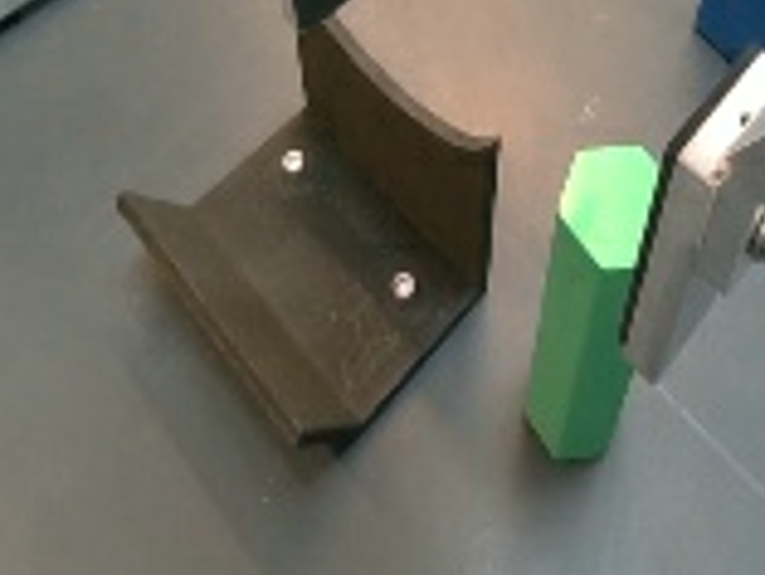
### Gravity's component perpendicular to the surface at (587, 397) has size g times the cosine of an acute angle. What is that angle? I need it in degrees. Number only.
90

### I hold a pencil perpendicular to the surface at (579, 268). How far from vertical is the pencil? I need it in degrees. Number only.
88

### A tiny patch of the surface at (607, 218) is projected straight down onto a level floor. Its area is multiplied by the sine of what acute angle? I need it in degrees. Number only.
88

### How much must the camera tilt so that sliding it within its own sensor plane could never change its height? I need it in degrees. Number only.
35

